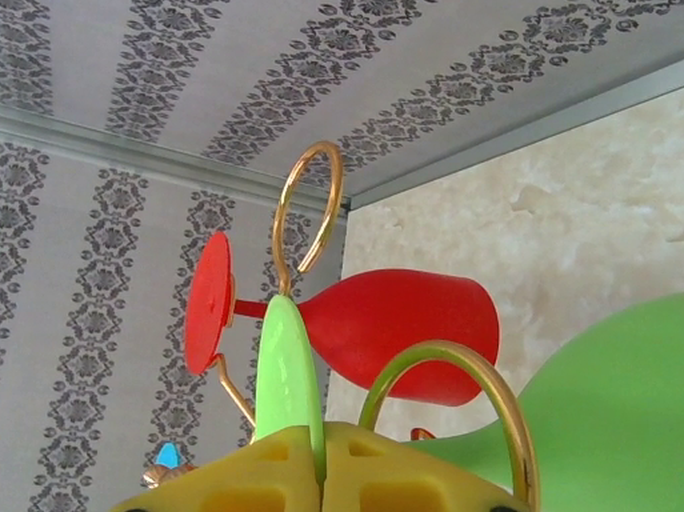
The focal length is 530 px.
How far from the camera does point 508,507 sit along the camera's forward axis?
0.213 feet

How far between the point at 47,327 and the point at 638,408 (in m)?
0.727

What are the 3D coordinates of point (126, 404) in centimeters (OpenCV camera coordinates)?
(-30.2, 20.8, 71.5)

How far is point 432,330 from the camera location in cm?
30.1

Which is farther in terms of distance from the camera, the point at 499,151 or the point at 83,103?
the point at 83,103

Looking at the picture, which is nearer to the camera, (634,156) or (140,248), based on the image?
(634,156)

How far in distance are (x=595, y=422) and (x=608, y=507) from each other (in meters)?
0.019

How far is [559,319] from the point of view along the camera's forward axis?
1.474 feet

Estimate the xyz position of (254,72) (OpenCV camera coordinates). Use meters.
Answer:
(-0.089, -0.184, 0.522)

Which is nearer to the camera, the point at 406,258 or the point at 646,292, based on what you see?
the point at 646,292

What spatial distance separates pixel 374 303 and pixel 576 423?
183mm

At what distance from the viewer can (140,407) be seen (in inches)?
28.46

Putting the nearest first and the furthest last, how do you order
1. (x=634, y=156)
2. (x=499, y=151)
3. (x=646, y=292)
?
(x=646, y=292)
(x=634, y=156)
(x=499, y=151)

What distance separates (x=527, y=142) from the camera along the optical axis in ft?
1.749

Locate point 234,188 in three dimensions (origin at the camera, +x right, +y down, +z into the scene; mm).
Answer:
(-169, -105, 810)

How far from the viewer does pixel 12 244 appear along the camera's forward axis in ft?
2.183

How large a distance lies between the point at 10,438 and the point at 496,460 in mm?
723

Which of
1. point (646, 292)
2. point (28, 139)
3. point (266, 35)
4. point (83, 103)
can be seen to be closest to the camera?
point (646, 292)

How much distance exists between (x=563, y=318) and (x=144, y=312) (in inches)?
21.73

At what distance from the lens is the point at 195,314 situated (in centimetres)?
29.1

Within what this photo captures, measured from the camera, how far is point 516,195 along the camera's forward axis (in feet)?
1.708

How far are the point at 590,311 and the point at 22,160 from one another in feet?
2.296

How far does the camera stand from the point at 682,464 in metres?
0.111
